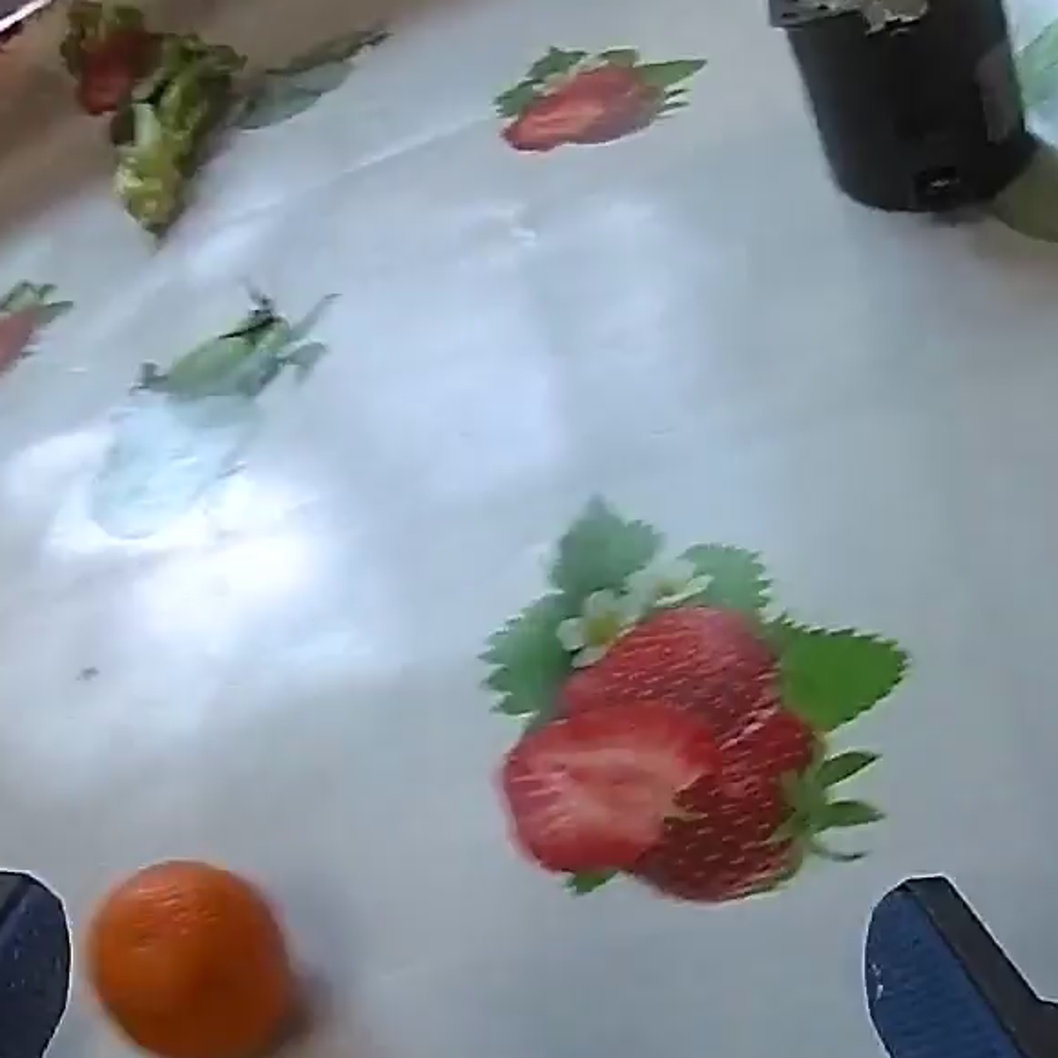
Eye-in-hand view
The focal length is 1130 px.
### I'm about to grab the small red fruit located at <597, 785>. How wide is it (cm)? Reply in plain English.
I'd say 3.8 cm.

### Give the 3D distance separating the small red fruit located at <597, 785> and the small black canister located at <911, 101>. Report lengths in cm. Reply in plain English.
About 17.2 cm, straight-line.

